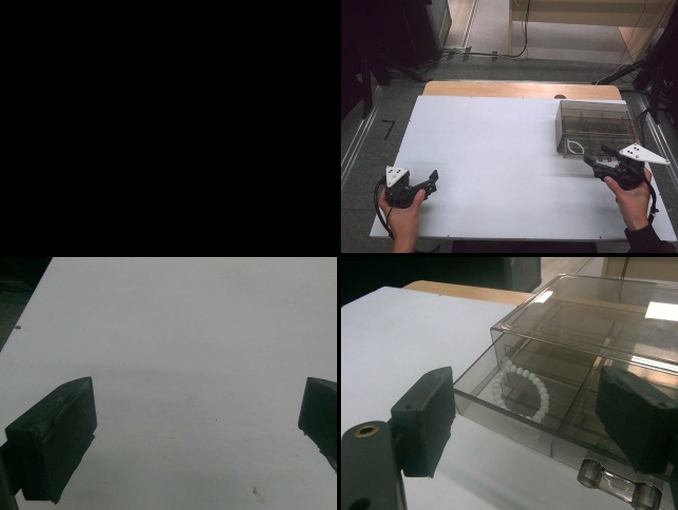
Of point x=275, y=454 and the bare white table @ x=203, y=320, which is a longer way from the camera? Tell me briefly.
The bare white table @ x=203, y=320, I'd say.
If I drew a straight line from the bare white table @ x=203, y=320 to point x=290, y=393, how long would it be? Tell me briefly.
About 98 mm.
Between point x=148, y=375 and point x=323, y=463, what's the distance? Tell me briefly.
~124 mm
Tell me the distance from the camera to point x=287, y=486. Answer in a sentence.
I'd say 124 mm.
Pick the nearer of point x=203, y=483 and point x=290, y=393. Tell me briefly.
Point x=203, y=483, I think.
